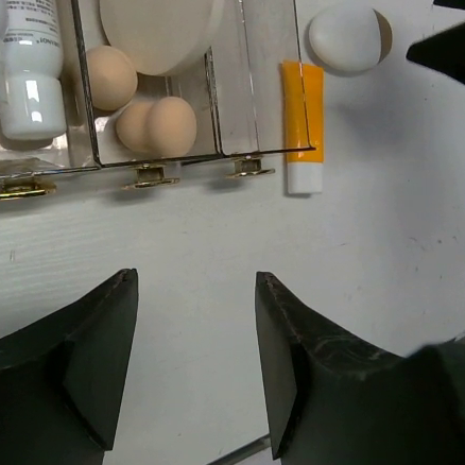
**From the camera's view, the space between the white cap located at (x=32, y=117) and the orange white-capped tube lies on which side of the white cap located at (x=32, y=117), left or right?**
right

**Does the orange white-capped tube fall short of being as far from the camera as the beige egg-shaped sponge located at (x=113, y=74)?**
no

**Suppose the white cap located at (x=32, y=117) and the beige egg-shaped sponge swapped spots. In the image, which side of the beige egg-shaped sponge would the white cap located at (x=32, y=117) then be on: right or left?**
right

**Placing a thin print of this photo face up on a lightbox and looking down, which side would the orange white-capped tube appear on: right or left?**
right

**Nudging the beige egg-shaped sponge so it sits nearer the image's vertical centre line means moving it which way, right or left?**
right

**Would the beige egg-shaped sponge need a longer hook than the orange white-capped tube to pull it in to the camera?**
no

